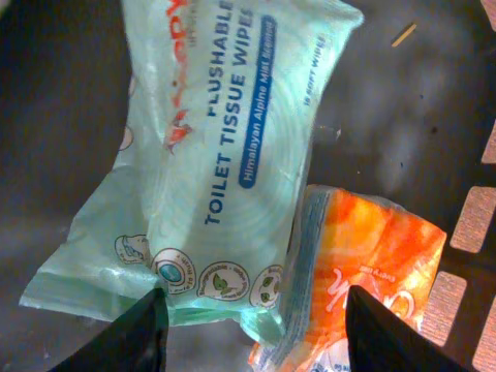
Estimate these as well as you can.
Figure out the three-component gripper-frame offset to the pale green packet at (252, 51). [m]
0.001 meters left, then 0.066 meters up, then 0.015 meters forward.
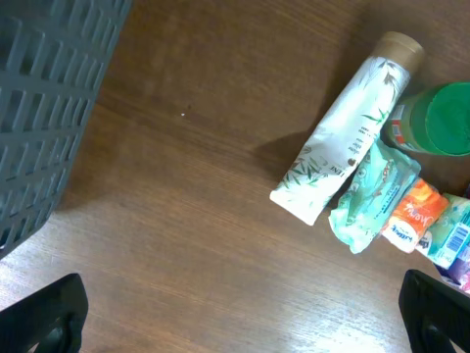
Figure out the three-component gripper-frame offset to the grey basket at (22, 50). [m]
0.121 meters left, then 0.059 meters up, then 0.113 meters forward.
